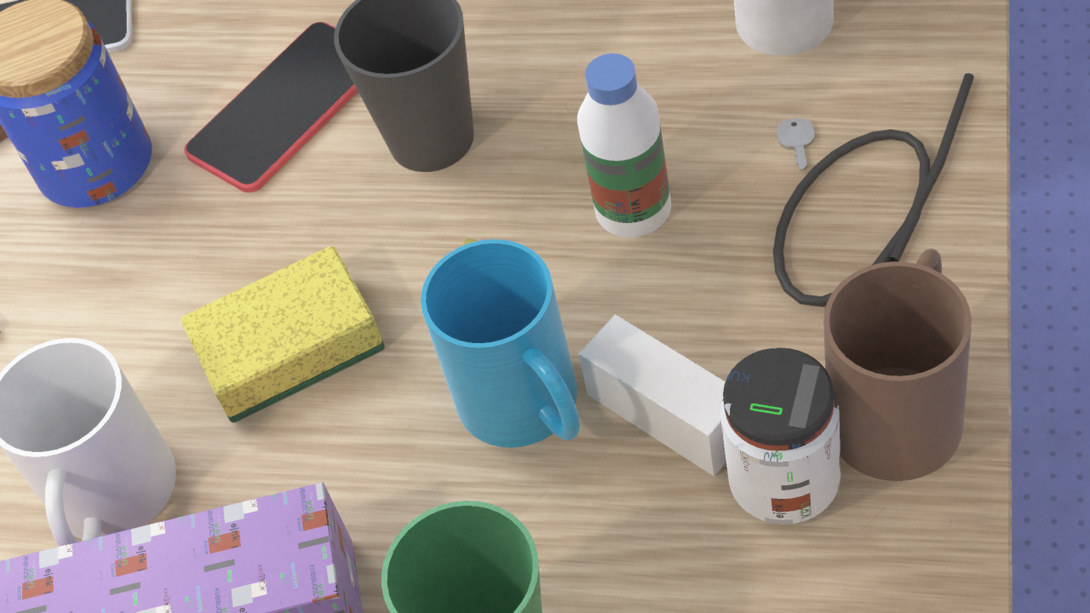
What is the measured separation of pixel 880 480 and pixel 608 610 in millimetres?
174

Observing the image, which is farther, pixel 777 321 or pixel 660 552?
pixel 777 321

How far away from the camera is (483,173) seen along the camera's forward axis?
3.969ft

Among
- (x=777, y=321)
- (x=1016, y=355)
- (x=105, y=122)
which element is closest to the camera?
(x=777, y=321)

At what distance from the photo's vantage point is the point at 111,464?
103.2 cm

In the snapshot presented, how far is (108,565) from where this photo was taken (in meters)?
0.989

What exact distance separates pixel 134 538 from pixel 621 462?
0.283 metres

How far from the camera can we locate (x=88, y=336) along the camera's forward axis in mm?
1178

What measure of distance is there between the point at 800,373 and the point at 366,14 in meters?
0.400

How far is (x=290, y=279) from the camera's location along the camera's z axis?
113.6 centimetres

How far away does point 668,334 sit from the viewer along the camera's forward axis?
1112 mm

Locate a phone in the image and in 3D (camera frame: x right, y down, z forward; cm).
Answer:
(275, 112), at (-18.9, -13.6, 125.9)

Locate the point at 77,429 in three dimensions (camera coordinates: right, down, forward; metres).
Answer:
(-0.290, 0.076, 1.113)

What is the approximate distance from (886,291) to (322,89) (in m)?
0.457

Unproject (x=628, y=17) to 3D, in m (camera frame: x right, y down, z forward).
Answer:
(0.059, -0.205, 1.274)

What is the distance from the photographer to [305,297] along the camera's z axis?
3.693 feet

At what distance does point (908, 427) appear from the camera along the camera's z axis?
98.2 cm

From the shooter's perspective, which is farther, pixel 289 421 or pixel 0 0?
pixel 0 0
